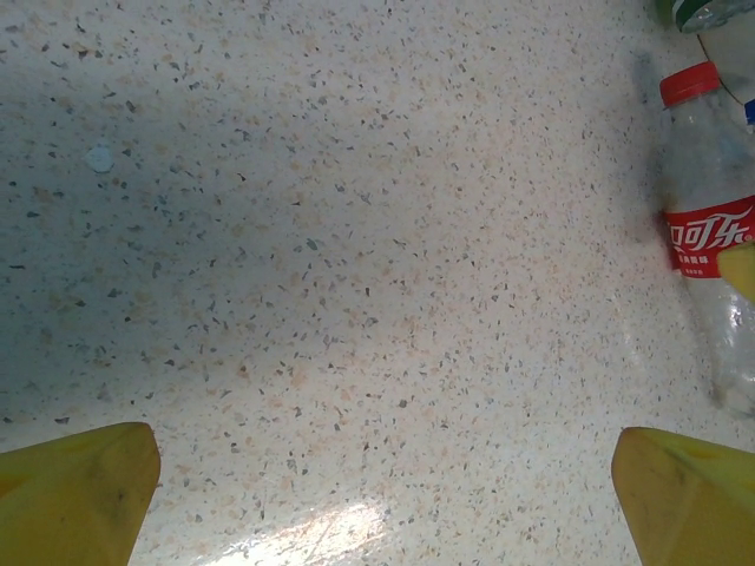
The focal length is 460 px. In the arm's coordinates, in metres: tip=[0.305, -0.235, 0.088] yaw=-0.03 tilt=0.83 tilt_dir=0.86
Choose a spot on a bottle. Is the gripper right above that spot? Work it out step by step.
Bottle: pixel (709, 170)
Going straight down, the gripper lands at: (257, 408)
Gap right in the image ≈ 0.263 m
Gap up in the image ≈ 0.128 m
Image right, in the arm's axes = (cos(yaw), sin(yaw)) = (cos(-0.03), sin(-0.03)) = (1.000, -0.030)
Image up, in the arm's axes = (-sin(yaw), cos(yaw)) = (0.030, 1.000)
Move = gap right × image right + gap up × image up = 0.263 × (1.000, -0.030) + 0.128 × (0.030, 1.000) = (0.267, 0.120) m
New position = tip + move = (0.305, -0.235) + (0.267, 0.120) = (0.572, -0.115) m
Length of the move = √(0.267² + 0.120²) = 0.293 m
Lined up (within 0.02 m)? 0.293 ≥ 0.02, so no
